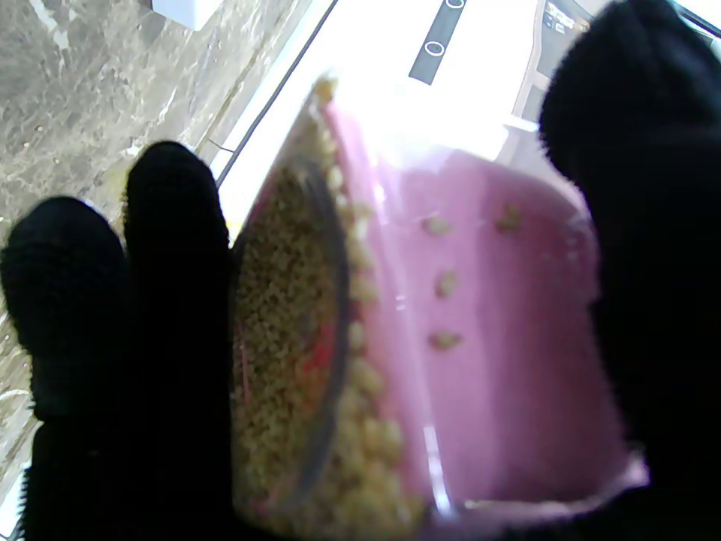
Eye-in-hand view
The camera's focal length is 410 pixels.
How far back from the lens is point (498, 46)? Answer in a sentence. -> That's 69.2 cm.
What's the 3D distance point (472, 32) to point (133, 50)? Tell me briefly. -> About 61.1 cm.
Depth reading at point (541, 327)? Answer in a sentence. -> It's 6.8 cm away.
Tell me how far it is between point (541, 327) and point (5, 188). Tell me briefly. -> approx 23.5 cm
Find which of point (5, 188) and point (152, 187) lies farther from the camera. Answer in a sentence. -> Point (5, 188) is the more distant one.
